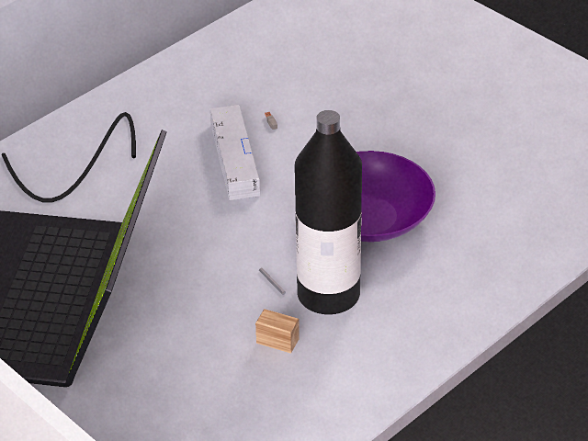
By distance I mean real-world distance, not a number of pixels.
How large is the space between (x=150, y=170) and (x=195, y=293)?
202 millimetres

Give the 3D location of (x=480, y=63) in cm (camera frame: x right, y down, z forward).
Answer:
(30.5, -25.7, 261.6)

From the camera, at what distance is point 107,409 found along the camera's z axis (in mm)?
2073

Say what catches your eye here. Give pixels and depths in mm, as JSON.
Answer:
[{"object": "laptop", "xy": [59, 285], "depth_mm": 2227}, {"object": "bottle", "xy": [328, 220], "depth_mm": 2076}]

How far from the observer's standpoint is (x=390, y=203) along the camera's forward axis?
2357mm

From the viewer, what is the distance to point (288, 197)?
2.377 metres

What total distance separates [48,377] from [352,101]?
729mm

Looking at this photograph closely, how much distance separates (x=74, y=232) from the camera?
230.7 centimetres

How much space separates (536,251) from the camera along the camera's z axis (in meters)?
2.281

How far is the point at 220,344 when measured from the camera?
84.83 inches

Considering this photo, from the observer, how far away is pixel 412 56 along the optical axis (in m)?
2.634

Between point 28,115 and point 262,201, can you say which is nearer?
point 262,201

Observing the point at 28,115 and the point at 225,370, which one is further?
the point at 28,115

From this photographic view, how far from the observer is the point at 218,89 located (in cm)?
257.6

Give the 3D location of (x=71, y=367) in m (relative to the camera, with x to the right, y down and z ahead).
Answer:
(-0.292, 0.193, 2.086)

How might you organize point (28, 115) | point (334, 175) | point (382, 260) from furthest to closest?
point (28, 115) → point (382, 260) → point (334, 175)

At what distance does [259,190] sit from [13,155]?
396 millimetres

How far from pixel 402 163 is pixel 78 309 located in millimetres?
532
